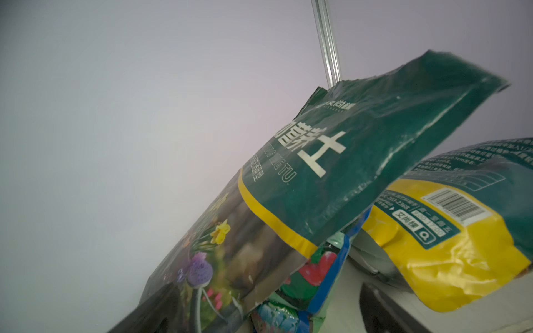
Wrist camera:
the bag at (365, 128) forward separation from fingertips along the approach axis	48 millimetres
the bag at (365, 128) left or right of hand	right
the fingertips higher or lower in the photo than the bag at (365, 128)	lower
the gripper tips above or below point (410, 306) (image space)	above
